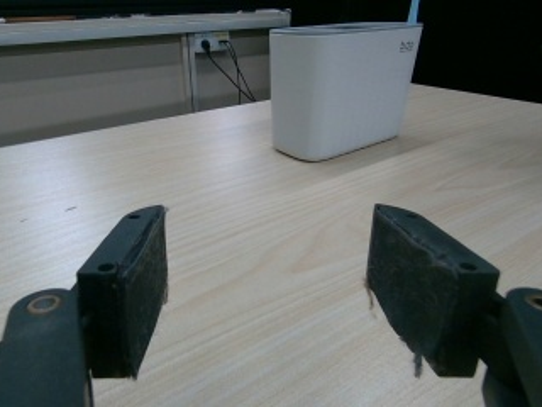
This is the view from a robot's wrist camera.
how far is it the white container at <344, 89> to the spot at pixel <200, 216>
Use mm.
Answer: 169
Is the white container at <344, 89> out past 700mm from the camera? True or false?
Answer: false
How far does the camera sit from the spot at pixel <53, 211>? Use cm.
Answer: 26.3
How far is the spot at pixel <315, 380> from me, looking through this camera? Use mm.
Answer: 149
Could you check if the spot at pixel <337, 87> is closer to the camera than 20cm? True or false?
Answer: false
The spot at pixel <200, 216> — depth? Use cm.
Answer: 26.0
